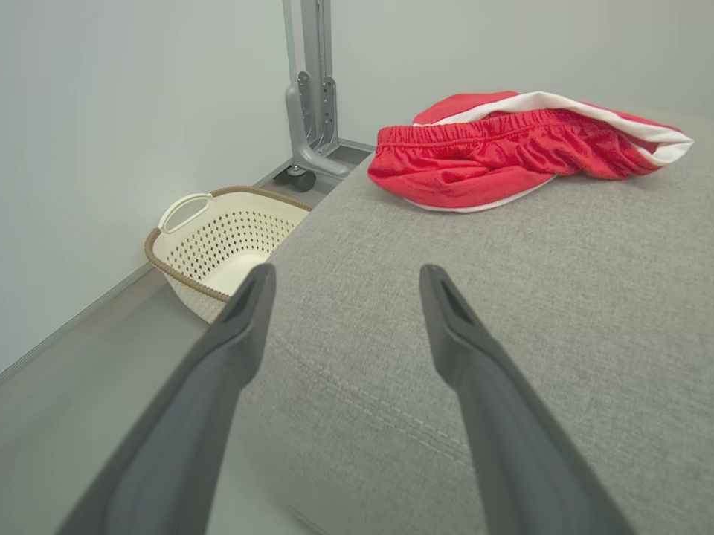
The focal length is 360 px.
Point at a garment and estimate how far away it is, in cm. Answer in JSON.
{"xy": [489, 143], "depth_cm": 28.3}
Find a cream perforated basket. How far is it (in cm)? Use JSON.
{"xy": [205, 251], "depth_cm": 66.8}
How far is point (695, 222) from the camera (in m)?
0.240
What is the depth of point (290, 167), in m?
0.951
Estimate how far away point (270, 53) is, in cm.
73.4
